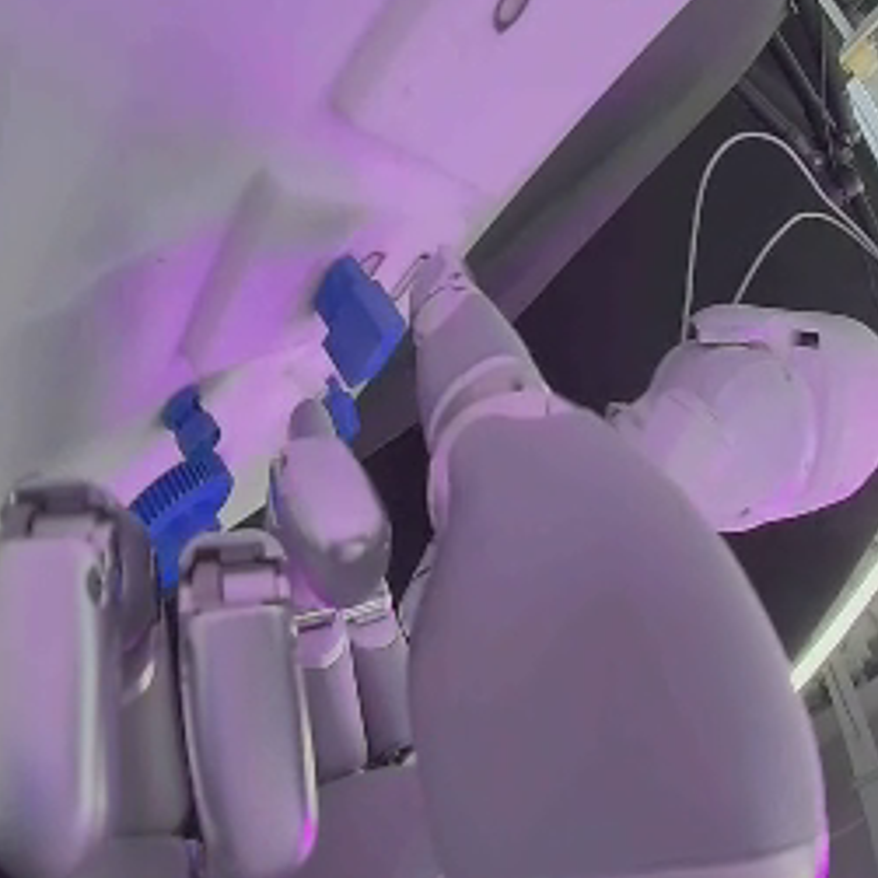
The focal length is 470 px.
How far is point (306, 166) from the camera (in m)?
0.10
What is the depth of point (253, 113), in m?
0.08
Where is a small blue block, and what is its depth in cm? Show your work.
Pixel: (362, 327)
Endpoints: (326, 346), (381, 292)
Span in the image = √((381 - 326)² + (346 - 292)²) = 77 px
Real span ≈ 2.1 cm
Distance from the camera = focal length · real span / span in the image = 470 · 2.1 / 77 = 12.8 cm
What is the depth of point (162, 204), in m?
0.07
